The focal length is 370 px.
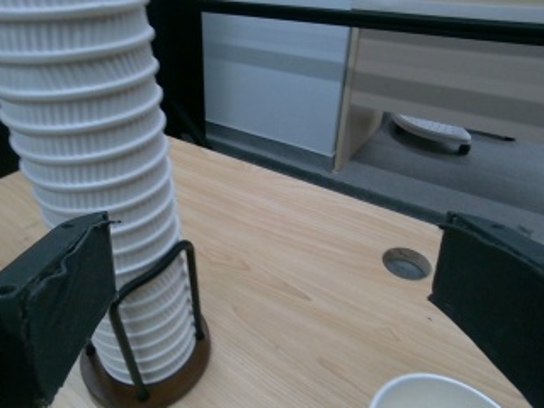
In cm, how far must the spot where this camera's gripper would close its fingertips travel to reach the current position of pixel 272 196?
39.4

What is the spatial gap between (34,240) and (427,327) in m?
0.433

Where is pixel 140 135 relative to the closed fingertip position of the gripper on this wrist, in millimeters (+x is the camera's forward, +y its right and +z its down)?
(61, -63, -40)

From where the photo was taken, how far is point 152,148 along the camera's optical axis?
18.3 centimetres

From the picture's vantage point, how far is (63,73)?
142 millimetres

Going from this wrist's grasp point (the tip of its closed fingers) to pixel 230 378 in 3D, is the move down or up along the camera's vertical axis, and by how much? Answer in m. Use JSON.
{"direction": "down", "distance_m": 0.133}

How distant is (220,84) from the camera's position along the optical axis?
5.883ft

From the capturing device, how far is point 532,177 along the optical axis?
5.791 ft

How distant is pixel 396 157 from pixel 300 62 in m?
0.705

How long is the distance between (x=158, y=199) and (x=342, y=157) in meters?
1.597

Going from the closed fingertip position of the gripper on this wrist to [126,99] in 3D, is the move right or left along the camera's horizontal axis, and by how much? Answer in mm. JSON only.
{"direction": "left", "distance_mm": 64}

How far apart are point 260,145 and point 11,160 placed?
1.081 m

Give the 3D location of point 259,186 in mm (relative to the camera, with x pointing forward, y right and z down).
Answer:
(527, -19, -25)

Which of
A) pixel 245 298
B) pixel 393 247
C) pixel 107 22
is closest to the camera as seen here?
pixel 107 22

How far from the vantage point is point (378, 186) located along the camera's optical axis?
1.672 m

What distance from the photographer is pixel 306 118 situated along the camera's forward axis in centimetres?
165.6

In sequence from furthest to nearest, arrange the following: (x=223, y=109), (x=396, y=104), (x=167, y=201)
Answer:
(x=223, y=109) → (x=396, y=104) → (x=167, y=201)

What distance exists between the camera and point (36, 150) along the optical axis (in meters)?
0.160

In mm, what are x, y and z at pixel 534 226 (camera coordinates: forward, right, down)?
(1468, 982, 86)

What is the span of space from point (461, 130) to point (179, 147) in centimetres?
169.7

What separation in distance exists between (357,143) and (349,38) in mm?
580

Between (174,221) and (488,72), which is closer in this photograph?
(174,221)

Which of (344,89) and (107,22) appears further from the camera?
(344,89)

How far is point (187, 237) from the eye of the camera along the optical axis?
43.1cm

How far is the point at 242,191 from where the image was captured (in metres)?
0.515

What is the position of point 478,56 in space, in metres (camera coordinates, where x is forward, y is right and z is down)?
(1.264, 0.673, -0.483)

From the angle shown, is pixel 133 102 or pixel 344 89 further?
pixel 344 89
